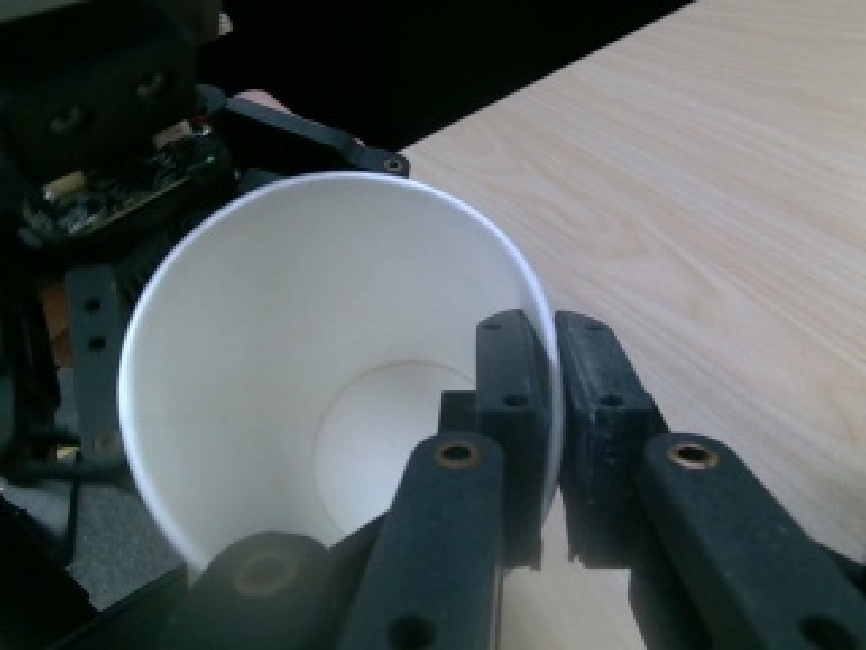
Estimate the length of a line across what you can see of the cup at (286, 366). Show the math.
Actual span ≈ 6.0 cm
Edges: (119, 393), (552, 325)
Apparent span = √((552 − 119)² + (393 − 325)²) = 438 px
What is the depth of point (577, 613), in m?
0.189
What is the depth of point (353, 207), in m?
0.094
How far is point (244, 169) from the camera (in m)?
0.175
